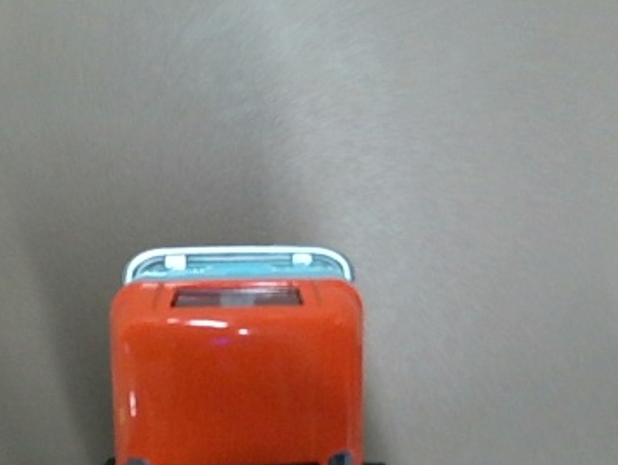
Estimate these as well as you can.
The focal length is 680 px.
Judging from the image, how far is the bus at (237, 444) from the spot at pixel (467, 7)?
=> Approximately 5.8 inches
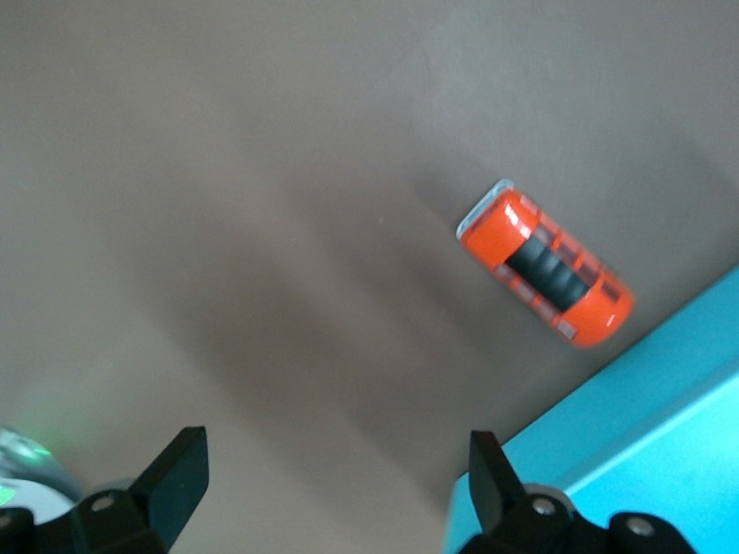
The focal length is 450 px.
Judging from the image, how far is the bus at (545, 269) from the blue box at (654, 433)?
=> Approximately 4.2 inches
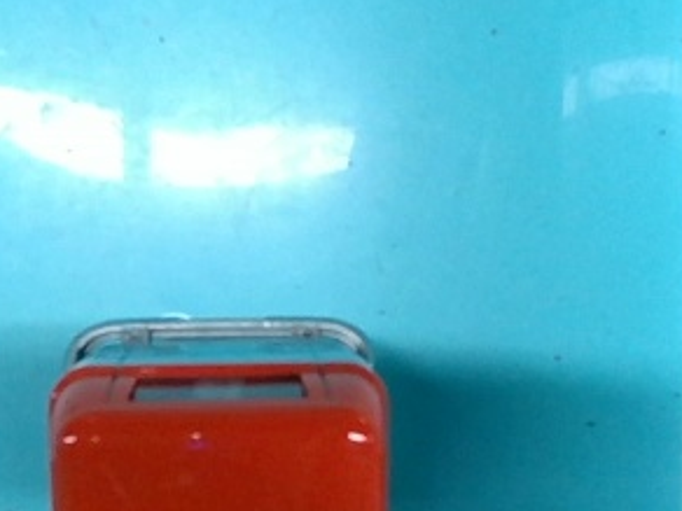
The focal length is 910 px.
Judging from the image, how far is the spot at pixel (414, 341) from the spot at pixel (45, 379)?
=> Approximately 3.1 inches
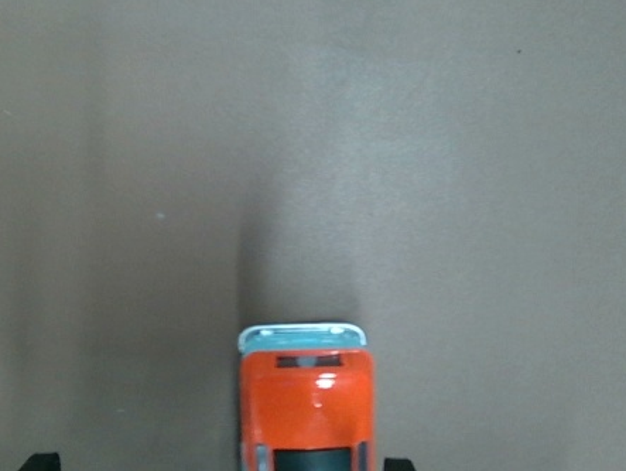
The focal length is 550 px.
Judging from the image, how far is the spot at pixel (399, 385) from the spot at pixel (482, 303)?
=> Approximately 2.0 inches
